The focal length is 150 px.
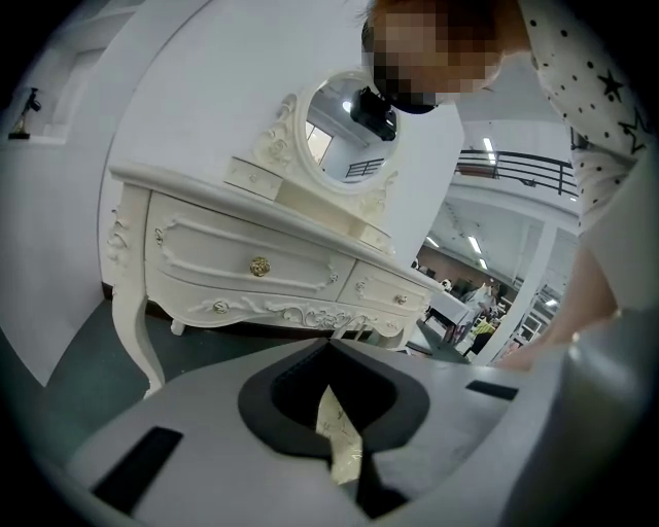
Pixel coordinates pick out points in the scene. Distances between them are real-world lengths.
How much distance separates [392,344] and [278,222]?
703 mm

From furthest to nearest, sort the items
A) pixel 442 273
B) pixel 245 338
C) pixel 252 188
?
pixel 442 273, pixel 245 338, pixel 252 188

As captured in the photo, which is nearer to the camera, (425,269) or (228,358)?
(228,358)

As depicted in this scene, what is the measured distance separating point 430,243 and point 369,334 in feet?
16.27

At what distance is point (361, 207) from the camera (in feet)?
2.33

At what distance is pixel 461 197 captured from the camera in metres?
2.28

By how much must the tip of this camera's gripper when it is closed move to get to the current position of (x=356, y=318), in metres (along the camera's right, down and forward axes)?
(0.071, 0.100, 0.311)

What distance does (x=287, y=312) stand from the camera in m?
0.32

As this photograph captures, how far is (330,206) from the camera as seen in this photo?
550 mm

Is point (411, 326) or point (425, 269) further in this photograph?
point (425, 269)

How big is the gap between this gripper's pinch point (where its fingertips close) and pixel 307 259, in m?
0.20

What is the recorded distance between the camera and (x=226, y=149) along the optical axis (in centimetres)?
43.2

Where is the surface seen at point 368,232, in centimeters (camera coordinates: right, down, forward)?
(16.9, -13.8, 65.0)

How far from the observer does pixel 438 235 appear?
4.50 m

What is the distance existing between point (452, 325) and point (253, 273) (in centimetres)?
263.5

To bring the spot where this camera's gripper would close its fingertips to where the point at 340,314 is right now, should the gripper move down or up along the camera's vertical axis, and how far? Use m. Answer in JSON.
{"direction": "down", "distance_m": 0.076}

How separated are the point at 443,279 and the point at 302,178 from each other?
6.35 metres

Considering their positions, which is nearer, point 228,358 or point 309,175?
point 309,175

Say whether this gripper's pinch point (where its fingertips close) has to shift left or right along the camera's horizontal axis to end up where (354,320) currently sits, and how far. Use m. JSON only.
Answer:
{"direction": "right", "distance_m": 0.065}

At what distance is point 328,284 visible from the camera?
13.46 inches

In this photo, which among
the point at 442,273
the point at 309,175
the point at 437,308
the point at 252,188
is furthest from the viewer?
the point at 442,273

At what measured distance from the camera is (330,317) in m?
0.37

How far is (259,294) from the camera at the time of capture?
0.895 ft

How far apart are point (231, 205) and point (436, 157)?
3.979 ft

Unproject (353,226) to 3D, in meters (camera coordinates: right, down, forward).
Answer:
(0.110, -0.163, 0.666)

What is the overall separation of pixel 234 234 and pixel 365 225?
0.53m

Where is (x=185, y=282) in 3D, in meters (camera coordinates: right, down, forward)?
(-0.226, 0.029, 0.195)
